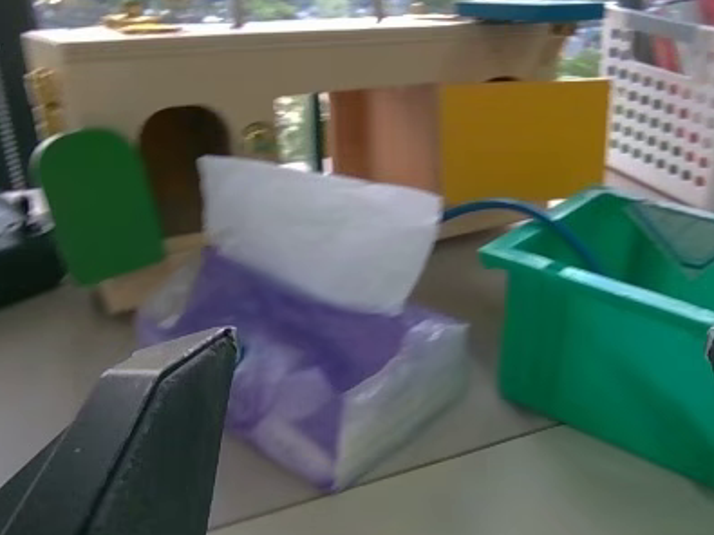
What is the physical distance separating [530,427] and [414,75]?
23.3 centimetres

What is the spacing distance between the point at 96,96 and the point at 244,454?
187 mm

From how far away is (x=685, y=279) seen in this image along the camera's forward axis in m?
0.355

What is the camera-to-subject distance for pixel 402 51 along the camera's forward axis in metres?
0.431

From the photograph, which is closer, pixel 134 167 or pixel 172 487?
pixel 172 487

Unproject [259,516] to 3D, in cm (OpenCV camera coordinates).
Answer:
(-3.8, 9.6, 27.3)

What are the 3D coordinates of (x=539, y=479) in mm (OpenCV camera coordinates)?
(75, 87, 282)

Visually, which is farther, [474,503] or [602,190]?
[602,190]

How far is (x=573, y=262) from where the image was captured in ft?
1.147

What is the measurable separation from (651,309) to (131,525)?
0.768 feet

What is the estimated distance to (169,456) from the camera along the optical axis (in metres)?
0.078

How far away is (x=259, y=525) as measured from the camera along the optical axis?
269 mm

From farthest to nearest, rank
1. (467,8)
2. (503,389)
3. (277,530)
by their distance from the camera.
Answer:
(467,8)
(503,389)
(277,530)

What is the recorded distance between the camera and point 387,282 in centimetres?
29.7

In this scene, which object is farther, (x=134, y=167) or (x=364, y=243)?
(x=134, y=167)

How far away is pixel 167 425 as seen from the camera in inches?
3.06

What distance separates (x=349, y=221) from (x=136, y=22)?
0.190 m

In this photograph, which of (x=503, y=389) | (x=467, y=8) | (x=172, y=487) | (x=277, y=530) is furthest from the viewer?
(x=467, y=8)

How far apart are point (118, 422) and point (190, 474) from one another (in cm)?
1.6

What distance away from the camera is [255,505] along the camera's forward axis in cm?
27.8

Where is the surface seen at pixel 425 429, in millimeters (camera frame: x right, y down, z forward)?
(31, 72, 312)

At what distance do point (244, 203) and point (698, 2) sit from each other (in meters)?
0.451

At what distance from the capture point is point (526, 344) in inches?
12.08
